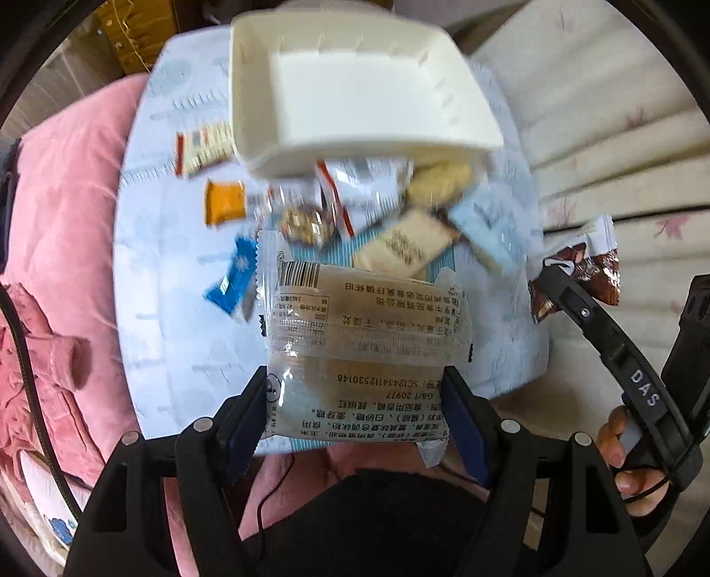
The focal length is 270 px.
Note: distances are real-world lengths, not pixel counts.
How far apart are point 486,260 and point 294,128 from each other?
0.302 meters

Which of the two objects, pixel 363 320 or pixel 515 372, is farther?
pixel 515 372

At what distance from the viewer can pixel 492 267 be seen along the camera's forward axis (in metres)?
0.336

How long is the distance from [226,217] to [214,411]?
0.220 meters

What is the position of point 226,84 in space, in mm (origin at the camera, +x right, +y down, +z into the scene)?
(-178, -304, 260)

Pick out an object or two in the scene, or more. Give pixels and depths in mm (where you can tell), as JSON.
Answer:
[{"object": "empty white bin", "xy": [355, 84], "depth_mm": 305}, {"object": "beige cracker pack", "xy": [404, 249], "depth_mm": 282}, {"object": "clear-wrapped beige pastry packet", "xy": [360, 346]}, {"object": "blue packet", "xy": [235, 280], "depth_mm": 258}, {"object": "orange packet", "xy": [224, 202], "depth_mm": 255}, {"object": "pink blanket", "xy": [62, 231]}]

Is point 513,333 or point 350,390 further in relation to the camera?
point 513,333

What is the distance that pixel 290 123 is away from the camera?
285mm

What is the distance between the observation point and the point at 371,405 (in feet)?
0.316

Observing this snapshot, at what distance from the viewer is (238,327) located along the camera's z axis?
0.916ft

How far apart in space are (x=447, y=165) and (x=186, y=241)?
12.57 inches

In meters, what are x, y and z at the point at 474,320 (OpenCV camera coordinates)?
(0.171, 0.027, 0.361)

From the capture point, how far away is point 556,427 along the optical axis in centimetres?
39.1

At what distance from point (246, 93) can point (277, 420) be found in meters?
0.369

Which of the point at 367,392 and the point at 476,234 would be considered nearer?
the point at 367,392

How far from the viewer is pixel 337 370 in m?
0.095

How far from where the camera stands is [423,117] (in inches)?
13.13

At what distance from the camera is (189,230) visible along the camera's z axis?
261mm
